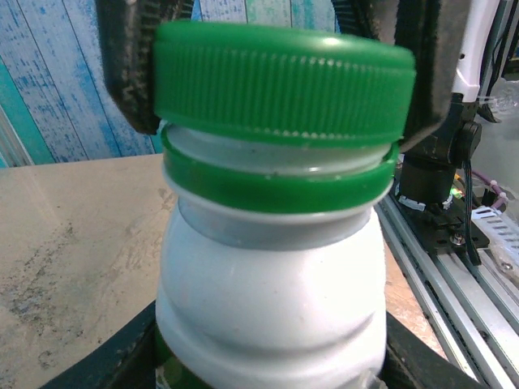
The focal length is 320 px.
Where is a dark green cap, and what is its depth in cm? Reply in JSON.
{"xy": [278, 85], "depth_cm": 4.0}
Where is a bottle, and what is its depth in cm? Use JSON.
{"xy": [285, 117], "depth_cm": 4.2}
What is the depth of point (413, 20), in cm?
4.9
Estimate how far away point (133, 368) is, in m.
0.060
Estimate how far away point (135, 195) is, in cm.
52.4
